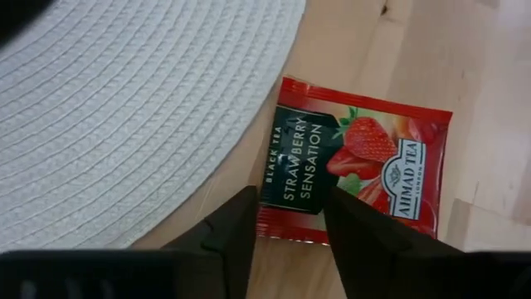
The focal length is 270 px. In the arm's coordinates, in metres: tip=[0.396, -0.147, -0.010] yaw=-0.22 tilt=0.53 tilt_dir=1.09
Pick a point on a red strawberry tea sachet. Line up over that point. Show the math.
Red strawberry tea sachet: pixel (353, 169)
Going straight down, the gripper lands at: (292, 198)
Offset right in the picture ~ 0.025 m
Offset up in the picture ~ 0.012 m
Picture right, in the arm's axes = (cos(yaw), sin(yaw)) = (cos(-0.22), sin(-0.22)) = (0.976, -0.218)
Picture up, in the arm's axes = (-sin(yaw), cos(yaw)) = (0.218, 0.976)
Move = offset right * picture right + offset up * picture up = 0.025 * (0.976, -0.218) + 0.012 * (0.218, 0.976) = (0.027, 0.006) m
New position = tip + move = (0.396, -0.147) + (0.027, 0.006) = (0.423, -0.141) m
Distance to move = sqrt(0.027**2 + 0.006**2) = 0.028 m
Already lined up (within 0.02 m)? 0.028 >= 0.02, so no
